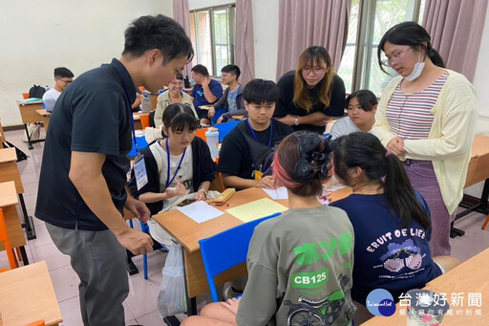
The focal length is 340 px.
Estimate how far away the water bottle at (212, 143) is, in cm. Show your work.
Edge pixels: (210, 127), (214, 160)
Physical span ≈ 29.2 cm
Span in the image = √((214 − 210)² + (160 − 127)²) = 33 px
Depth = focal length × physical span ÷ span in the image = 340 × 29.2 ÷ 33 = 300.8 cm
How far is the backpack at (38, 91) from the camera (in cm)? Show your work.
Edge pixels: (28, 91), (45, 91)
Physical span ≈ 32.1 cm
Span in the image = 45 − 28 = 17 px
Depth = focal length × physical span ÷ span in the image = 340 × 32.1 ÷ 17 = 642.0 cm
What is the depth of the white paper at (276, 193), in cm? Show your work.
Edge pixels: (264, 191), (287, 190)
Physical span ≈ 13.5 cm
Span in the image = √((287 − 264)² + (191 − 190)²) = 23 px
Depth = focal length × physical span ÷ span in the image = 340 × 13.5 ÷ 23 = 199.6 cm
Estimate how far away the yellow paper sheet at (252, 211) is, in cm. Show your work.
Edge pixels: (226, 211), (287, 207)
Physical span ≈ 32.4 cm
Span in the image = √((287 − 226)² + (211 − 207)²) = 61 px
Depth = focal length × physical span ÷ span in the image = 340 × 32.4 ÷ 61 = 180.6 cm
